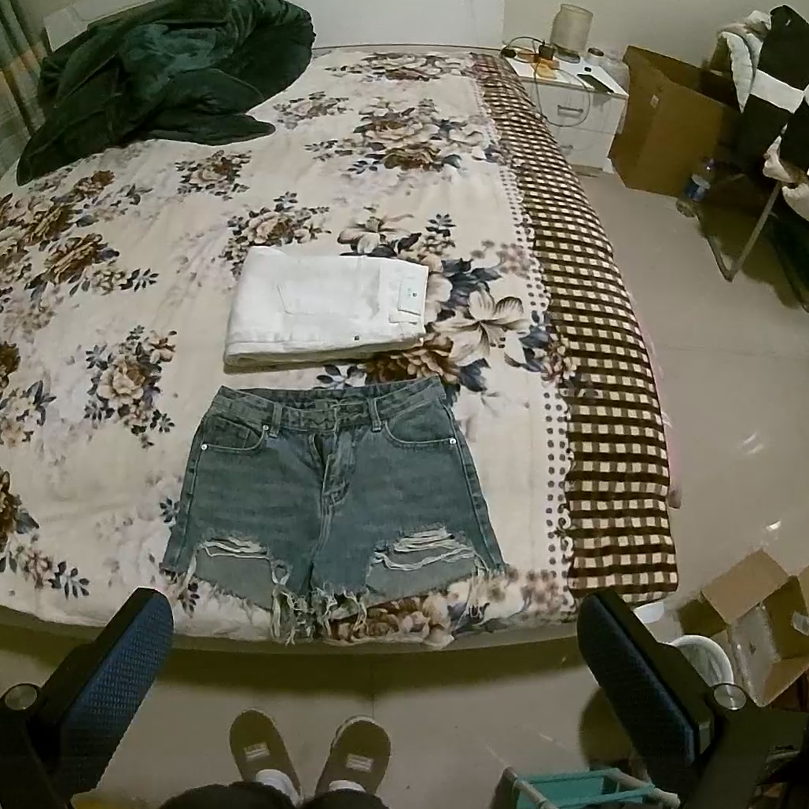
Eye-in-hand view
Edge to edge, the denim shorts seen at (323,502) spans 58 cm.
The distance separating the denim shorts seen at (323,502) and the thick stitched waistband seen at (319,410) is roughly 17 cm.
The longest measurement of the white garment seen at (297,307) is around 40 cm.
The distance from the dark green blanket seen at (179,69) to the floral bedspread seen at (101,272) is 87 cm.
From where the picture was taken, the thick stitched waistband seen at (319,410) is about 89 cm away.
